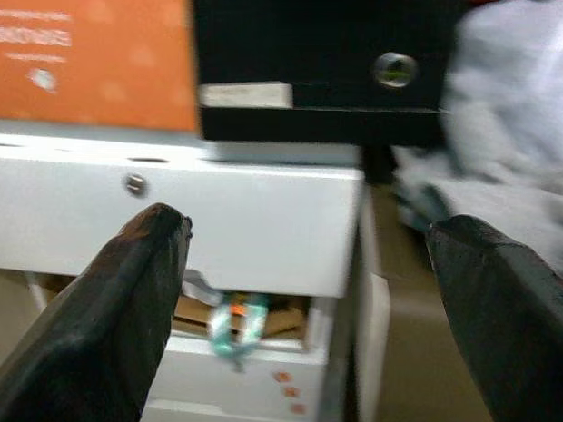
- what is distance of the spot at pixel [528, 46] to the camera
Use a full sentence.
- The camera sees the spot at pixel [528, 46] at a depth of 336 mm.
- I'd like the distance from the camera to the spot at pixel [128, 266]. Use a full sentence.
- The camera is separated from the spot at pixel [128, 266] by 66 mm.
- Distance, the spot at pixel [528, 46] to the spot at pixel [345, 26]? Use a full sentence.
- The Euclidean distance from the spot at pixel [528, 46] to the spot at pixel [345, 26] measures 192 mm.
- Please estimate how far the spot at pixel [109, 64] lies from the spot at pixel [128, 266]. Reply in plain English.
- Straight-line distance, the spot at pixel [109, 64] to the spot at pixel [128, 266]: 314 mm.
